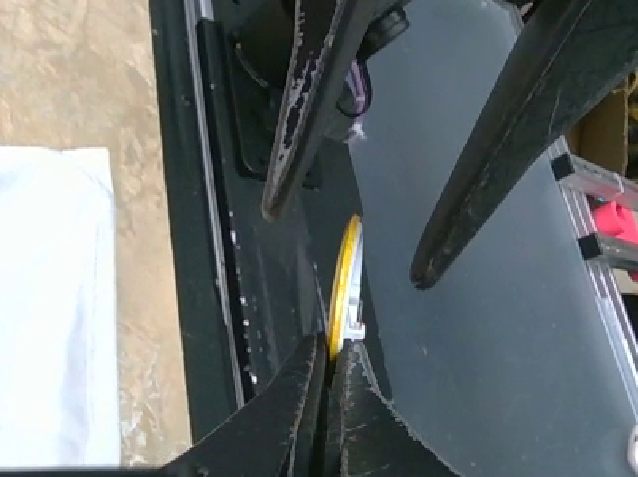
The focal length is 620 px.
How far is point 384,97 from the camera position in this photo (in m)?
0.58

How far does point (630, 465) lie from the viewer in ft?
2.00

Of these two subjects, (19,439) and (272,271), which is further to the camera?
(272,271)

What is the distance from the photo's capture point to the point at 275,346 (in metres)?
0.38

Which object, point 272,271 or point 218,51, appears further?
point 218,51

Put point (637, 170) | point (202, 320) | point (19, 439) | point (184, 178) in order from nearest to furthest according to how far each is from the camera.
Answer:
point (19, 439)
point (202, 320)
point (184, 178)
point (637, 170)

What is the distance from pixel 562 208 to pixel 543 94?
0.70 metres

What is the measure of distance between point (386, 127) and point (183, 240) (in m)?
0.25

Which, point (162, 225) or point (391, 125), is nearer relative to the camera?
point (162, 225)

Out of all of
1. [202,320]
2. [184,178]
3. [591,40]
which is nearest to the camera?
[591,40]

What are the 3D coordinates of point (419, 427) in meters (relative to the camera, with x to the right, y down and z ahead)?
(0.071, 0.133, 0.430)

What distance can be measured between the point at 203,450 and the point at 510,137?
7.9 centimetres

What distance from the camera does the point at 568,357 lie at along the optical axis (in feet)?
2.02

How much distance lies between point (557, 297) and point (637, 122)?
74.0cm

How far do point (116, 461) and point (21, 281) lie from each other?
9.6 cm

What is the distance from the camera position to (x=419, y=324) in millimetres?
476

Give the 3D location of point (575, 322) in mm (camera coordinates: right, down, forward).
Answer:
(282, 92, 658)

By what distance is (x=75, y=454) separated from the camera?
11.14 inches

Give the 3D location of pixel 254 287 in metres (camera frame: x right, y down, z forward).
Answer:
(-0.039, 0.031, 0.389)

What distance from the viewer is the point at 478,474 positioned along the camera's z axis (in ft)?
1.48

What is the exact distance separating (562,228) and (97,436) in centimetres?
60.7

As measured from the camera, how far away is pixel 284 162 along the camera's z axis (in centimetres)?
13.3

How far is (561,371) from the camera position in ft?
1.95
